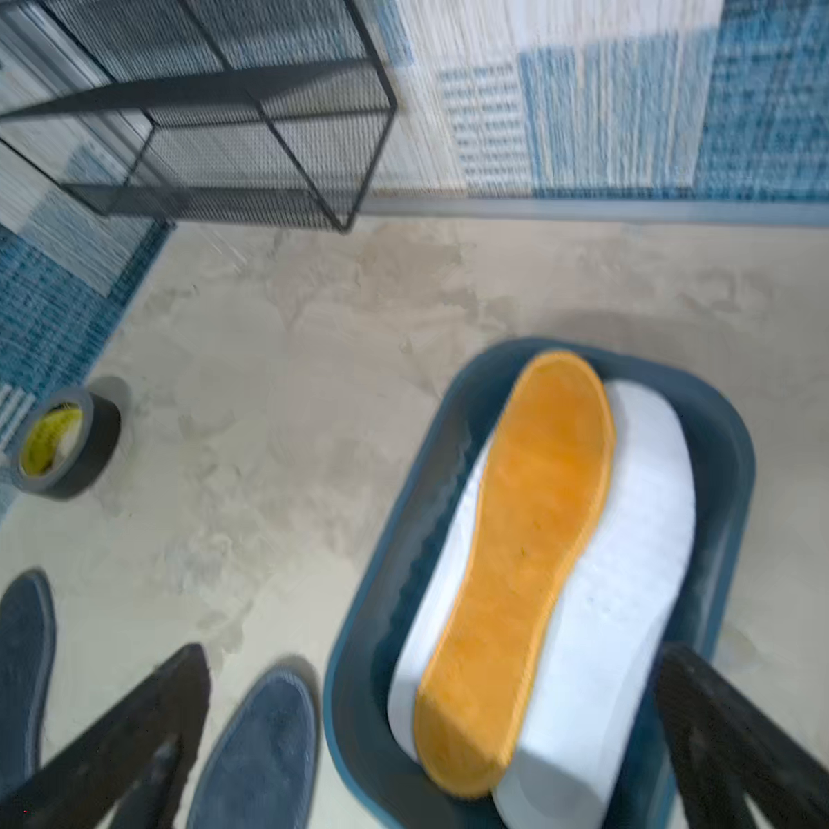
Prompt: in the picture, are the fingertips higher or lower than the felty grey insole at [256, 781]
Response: In the picture, the fingertips appear higher than the felty grey insole at [256, 781].

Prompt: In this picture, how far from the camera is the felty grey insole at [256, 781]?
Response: Around 29.9 centimeters.

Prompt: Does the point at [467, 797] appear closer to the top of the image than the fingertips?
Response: No.

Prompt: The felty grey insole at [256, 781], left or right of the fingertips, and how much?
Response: I'd say 11.6 centimeters to the left.

